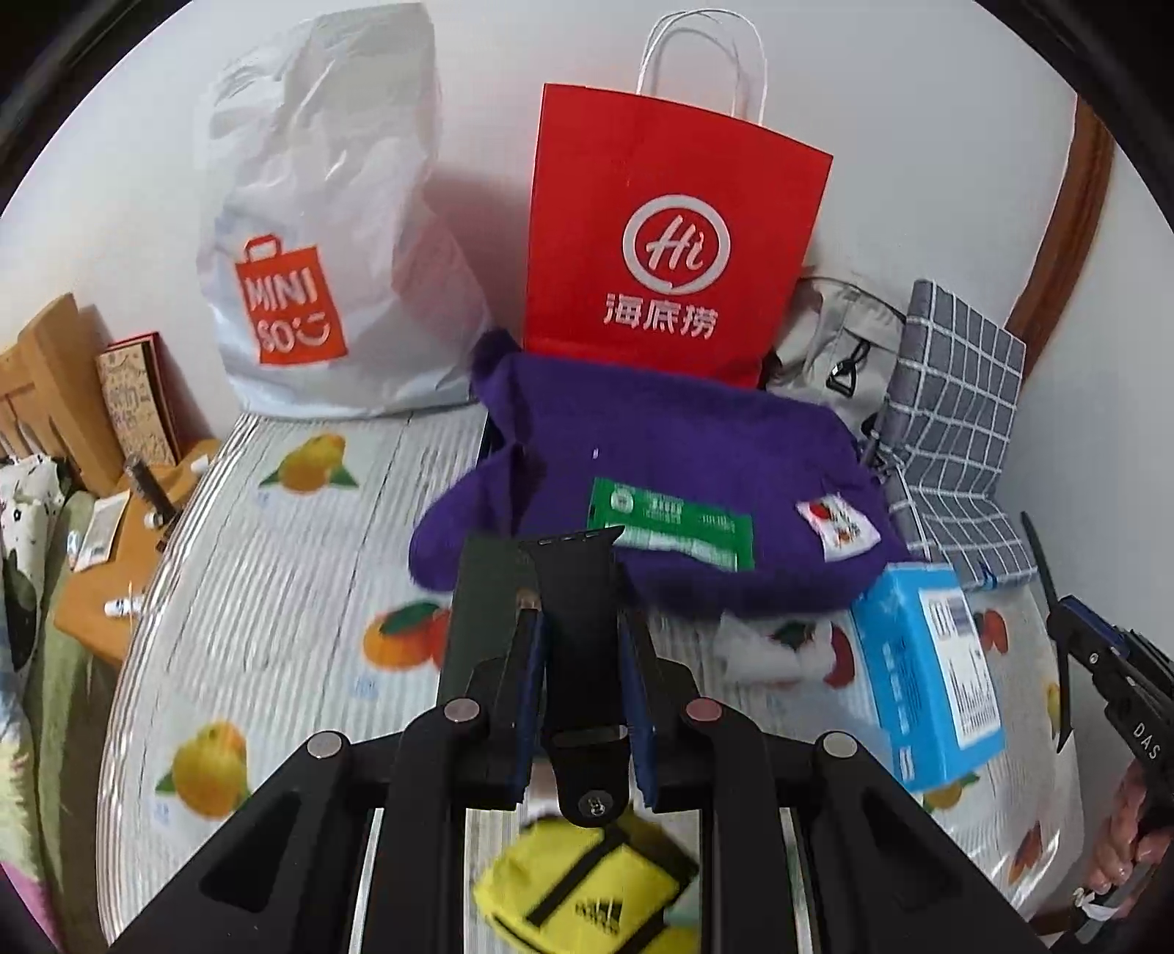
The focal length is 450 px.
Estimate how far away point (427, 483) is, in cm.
32.0
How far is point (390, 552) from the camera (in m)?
0.279
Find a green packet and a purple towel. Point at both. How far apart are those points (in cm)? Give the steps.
Green packet: at (658, 521), depth ≈ 31.5 cm
Purple towel: at (572, 422), depth ≈ 37.5 cm
Offset across the image ≈ 10.2 cm
Depth offset = 37.5 − 31.5 = 6.0 cm
Total distance = √(offset across the image² + depth offset²) = √(10.2² + 6.0²) = 11.8 cm
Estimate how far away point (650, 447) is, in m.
0.374
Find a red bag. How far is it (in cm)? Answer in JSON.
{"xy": [674, 220], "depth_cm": 28.5}
